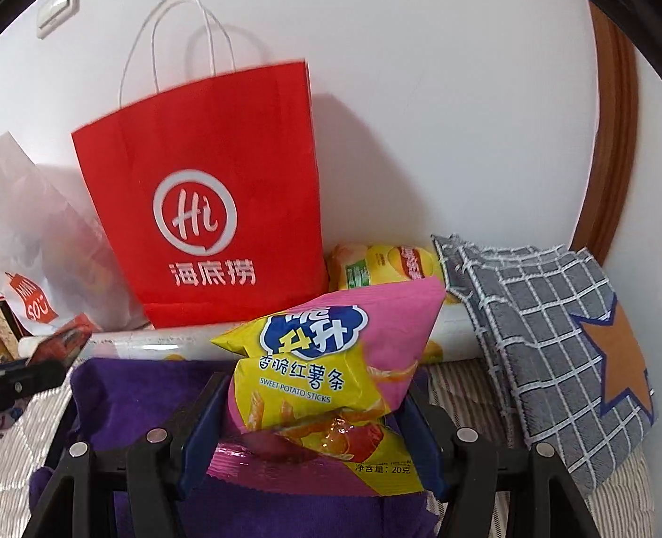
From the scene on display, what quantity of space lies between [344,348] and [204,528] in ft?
0.658

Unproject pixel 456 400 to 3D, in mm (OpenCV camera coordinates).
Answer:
(123, 122, 239)

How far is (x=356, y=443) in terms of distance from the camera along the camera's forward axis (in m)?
0.084

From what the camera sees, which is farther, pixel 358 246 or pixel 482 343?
pixel 358 246

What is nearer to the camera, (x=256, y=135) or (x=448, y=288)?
(x=256, y=135)

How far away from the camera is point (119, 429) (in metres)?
0.198

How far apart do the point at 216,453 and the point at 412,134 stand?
1.162 ft

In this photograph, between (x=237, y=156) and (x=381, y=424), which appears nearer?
(x=381, y=424)

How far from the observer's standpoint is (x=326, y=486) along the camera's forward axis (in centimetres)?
9.0

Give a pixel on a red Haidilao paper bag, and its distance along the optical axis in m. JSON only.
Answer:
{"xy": [213, 201], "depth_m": 0.229}

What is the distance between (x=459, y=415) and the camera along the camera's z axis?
22.6 cm

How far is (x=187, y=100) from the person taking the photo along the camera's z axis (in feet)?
0.576

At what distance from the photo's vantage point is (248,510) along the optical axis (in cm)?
15.3

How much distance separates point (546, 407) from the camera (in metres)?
0.170

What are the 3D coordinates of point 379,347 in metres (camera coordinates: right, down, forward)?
(0.016, 0.025, 0.090)

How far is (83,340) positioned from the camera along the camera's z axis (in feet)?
0.421

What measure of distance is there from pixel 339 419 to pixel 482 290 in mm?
209

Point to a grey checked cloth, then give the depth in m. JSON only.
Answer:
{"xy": [552, 334], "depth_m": 0.241}

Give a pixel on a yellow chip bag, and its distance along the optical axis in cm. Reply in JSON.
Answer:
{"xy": [387, 265], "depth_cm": 33.9}

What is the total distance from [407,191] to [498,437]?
29.8 cm
